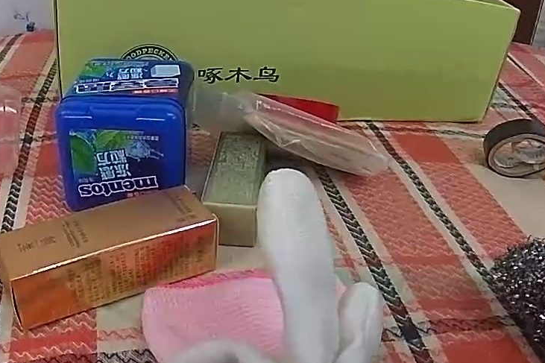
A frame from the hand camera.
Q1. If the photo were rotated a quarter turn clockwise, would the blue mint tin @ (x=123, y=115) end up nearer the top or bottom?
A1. top

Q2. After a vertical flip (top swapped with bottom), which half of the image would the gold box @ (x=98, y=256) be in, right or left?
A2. left

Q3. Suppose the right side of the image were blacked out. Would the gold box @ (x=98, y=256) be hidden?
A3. no

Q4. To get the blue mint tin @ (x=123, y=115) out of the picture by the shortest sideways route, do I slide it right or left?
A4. left

